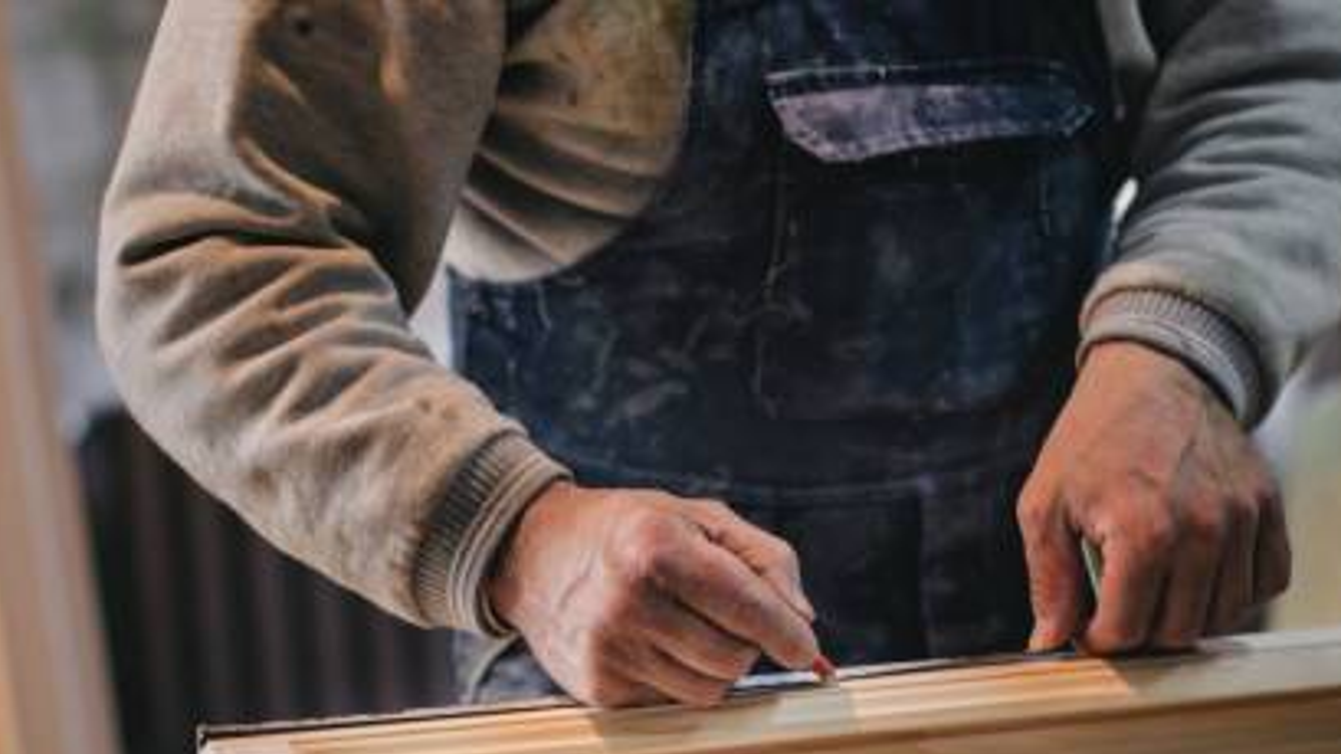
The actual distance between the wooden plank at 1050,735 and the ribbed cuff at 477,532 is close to 0.25 meters.
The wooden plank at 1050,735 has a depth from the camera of 1.33 meters.
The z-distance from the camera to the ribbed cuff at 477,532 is 1.35 meters.
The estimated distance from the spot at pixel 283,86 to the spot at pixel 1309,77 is 0.49 meters.
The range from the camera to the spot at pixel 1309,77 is 1.57 meters.
